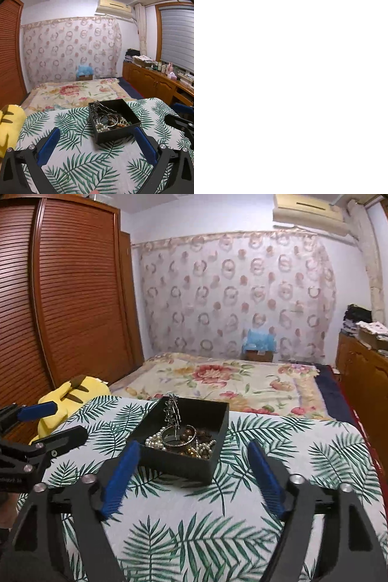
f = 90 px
From the camera's viewpoint, the farther of the spot at (107, 160) and the tangled jewelry near (109, 121) is the tangled jewelry near (109, 121).
The camera is separated from the spot at (106, 174) by 0.154 meters.
The distance between the lens and the spot at (37, 138) is 0.226 meters.
Looking at the spot at (76, 148) and the spot at (82, 30), the one further back is the spot at (82, 30).
The z-distance from the camera to the spot at (104, 145) is 0.226 meters.
The z-distance from the camera to the spot at (72, 105) is 0.853 meters.
The segment joining the spot at (37, 138) and the tangled jewelry near (109, 121) has a length of 0.245 meters.
